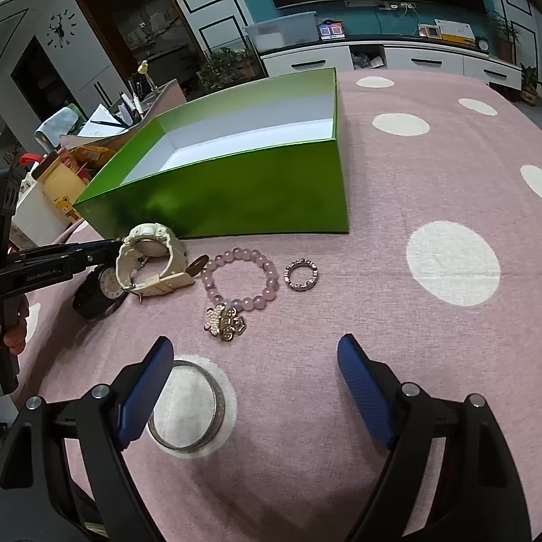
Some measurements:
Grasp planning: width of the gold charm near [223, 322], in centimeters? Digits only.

2.5

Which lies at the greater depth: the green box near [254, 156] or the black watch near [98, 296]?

black watch

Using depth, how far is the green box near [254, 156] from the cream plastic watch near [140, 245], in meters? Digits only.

0.129

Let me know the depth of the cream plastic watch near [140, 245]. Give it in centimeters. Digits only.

20.7

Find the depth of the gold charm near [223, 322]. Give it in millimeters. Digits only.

154

